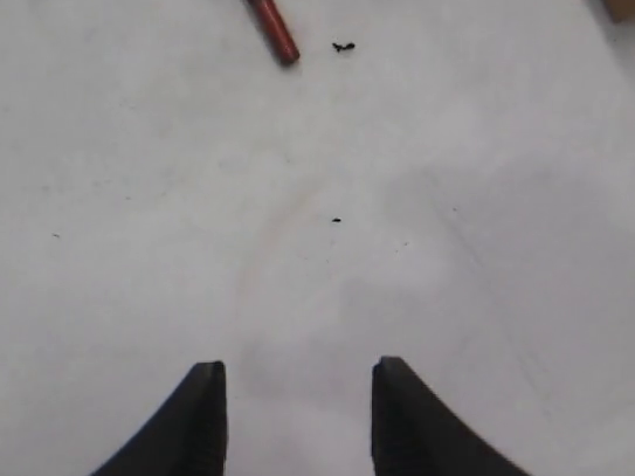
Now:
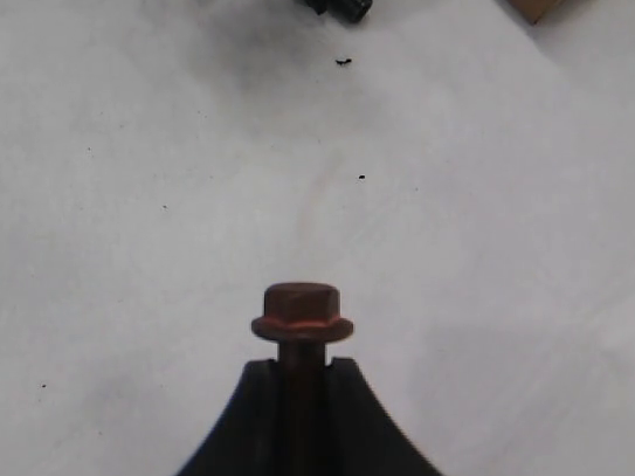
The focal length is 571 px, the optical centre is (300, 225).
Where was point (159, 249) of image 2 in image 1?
[45, 294]
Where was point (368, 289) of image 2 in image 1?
[320, 367]
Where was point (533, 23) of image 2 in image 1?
[616, 21]
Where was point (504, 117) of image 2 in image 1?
[543, 154]
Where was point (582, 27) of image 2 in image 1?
out of view
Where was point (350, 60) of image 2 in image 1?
[353, 45]
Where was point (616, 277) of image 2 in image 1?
[624, 376]
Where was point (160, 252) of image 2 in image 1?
[46, 297]
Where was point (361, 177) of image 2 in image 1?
[336, 220]
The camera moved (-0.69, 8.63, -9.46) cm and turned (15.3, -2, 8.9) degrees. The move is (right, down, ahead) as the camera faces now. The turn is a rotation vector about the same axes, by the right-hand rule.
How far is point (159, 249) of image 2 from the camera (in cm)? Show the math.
In image 1: (45, 294)
Lens distortion: small
Corrected for the turn = (45, 294) rotated by (-15.3, 2, -8.9) degrees = (76, 496)
Shift in y = 496 - 249 = 247 px
Pixels from centre = 496 - 225 = 271 px
Depth = (focal length × move down - pixels from centre × move ahead) / shift = (571 × 8.63 - 271 × (-9.46)) / 247 = (4927.73 - (-2563.66)) / 247 = 7491.39 / 247 = 30.3 cm
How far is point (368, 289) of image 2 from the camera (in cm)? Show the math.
In image 1: (320, 367)
Lens distortion: small
Corrected for the turn = (320, 367) rotated by (-15.3, 2, -8.9) degrees = (380, 538)
Shift in y = 538 - 289 = 249 px
Pixels from centre = 538 - 225 = 313 px
Depth = (focal length × move down - pixels from centre × move ahead) / shift = (571 × 8.63 - 313 × (-9.46)) / 249 = (4927.73 - (-2960.98)) / 249 = 7888.71 / 249 = 31.7 cm
